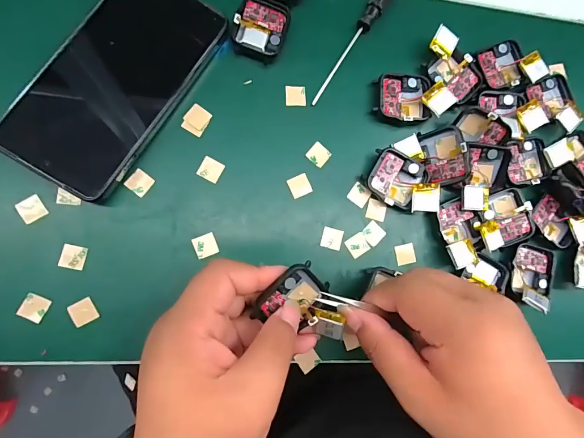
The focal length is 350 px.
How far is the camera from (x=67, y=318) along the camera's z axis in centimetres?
23.4

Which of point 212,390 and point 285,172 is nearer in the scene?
point 212,390

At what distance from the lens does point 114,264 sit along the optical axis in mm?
239

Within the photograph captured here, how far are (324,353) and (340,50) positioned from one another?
0.760 feet

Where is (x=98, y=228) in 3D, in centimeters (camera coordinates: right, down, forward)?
(-13.2, 0.7, 24.0)

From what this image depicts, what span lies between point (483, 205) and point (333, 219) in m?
0.12

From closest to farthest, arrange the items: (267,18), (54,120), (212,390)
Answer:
1. (212,390)
2. (54,120)
3. (267,18)

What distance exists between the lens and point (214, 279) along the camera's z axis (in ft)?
0.62

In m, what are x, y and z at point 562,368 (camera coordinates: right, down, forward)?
(0.817, 0.452, 1.014)

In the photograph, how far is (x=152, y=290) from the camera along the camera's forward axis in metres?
0.24

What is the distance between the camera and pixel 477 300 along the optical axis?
0.581 ft

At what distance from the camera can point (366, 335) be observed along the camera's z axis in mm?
203

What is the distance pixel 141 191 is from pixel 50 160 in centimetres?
5.6

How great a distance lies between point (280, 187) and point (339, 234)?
0.186 ft

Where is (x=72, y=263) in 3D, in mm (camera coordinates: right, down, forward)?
(-146, 29, 235)

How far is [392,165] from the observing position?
262mm

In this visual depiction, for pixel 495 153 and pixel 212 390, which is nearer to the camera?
pixel 212 390

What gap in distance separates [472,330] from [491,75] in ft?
0.72

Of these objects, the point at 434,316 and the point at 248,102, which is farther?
the point at 248,102

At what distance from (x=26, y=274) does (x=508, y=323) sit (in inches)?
11.53

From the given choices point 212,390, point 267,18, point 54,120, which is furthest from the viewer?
point 267,18

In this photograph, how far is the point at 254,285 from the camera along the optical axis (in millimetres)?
201

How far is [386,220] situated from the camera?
0.27m
